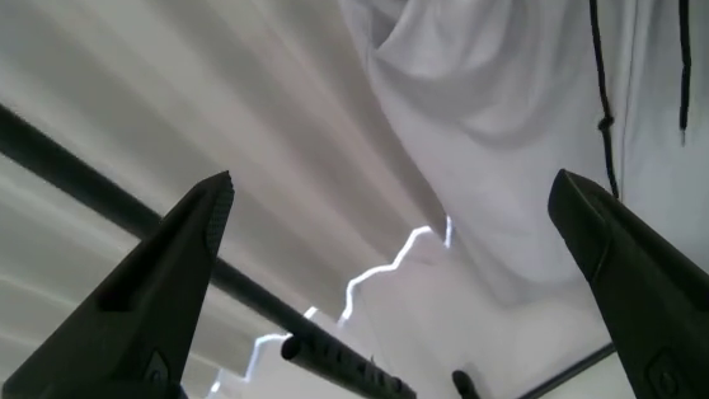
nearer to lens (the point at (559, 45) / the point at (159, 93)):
The point at (559, 45).
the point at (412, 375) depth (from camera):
111.9 cm.
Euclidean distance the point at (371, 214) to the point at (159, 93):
64.3 cm.
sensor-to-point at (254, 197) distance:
103.3 cm.
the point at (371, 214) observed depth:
121.1 cm.
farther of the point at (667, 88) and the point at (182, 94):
The point at (182, 94).
